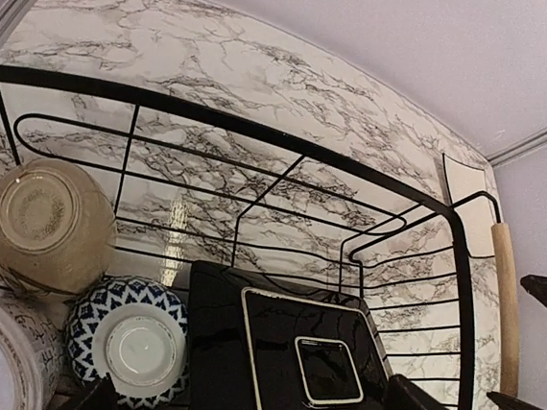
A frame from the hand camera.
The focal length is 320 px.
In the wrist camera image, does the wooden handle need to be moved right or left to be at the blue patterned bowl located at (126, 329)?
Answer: Left
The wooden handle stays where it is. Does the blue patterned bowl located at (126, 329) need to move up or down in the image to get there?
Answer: Up
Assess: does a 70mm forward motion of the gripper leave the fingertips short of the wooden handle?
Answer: Yep
